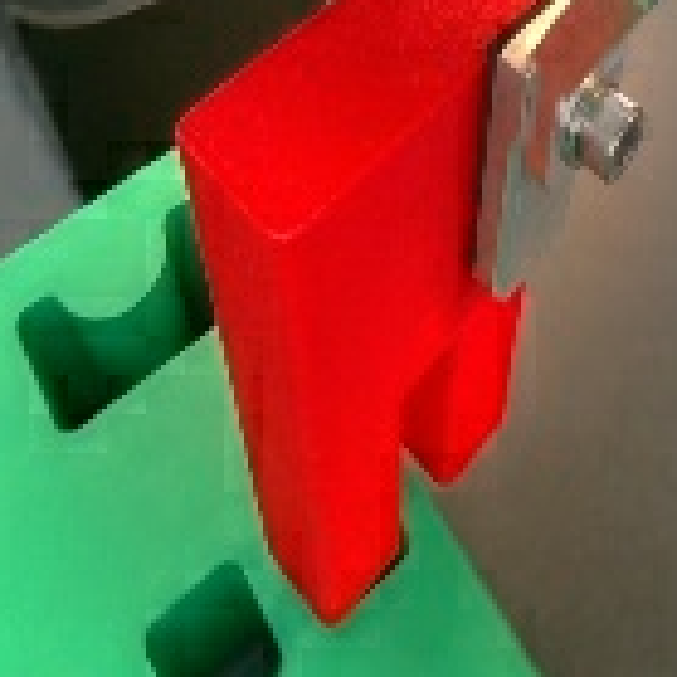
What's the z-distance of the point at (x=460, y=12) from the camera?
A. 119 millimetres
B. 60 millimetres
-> A.
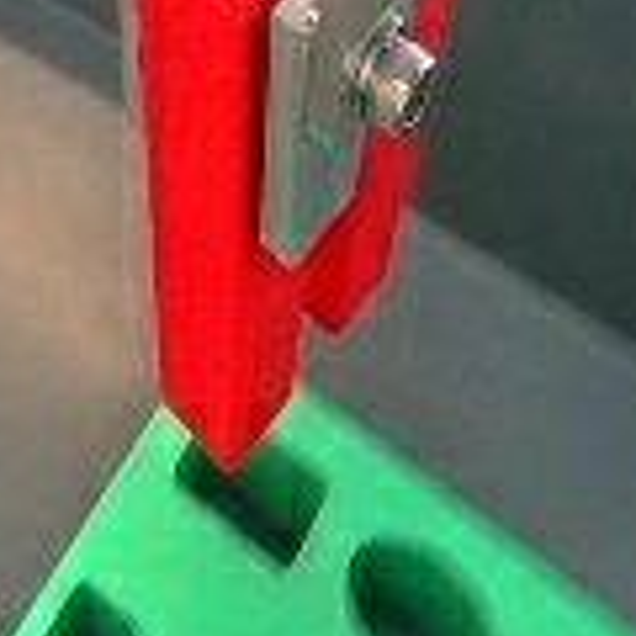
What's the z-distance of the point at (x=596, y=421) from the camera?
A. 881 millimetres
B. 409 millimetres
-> B.
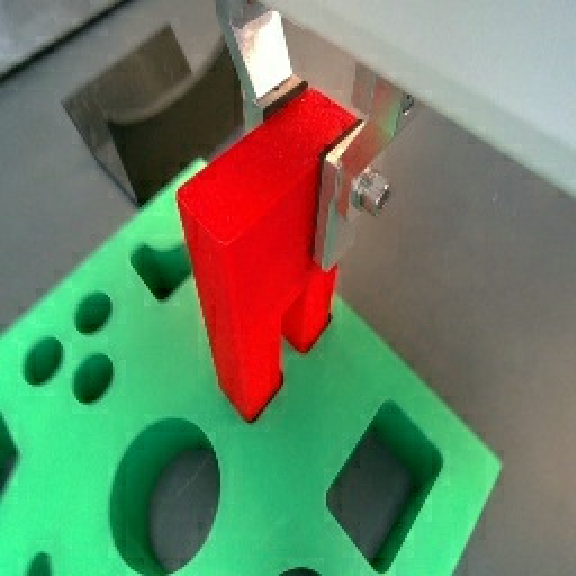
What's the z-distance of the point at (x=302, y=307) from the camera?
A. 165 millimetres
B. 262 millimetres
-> A.
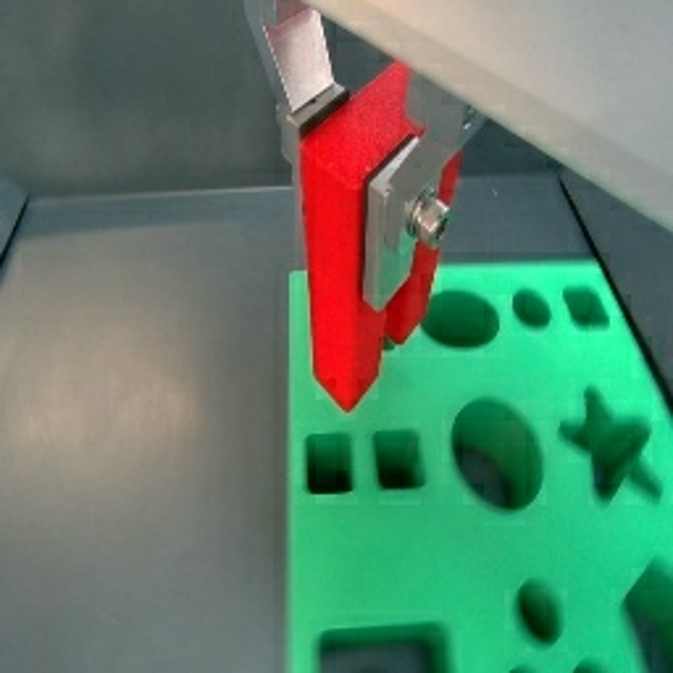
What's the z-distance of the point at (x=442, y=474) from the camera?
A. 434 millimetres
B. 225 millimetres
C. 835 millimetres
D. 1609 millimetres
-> B.
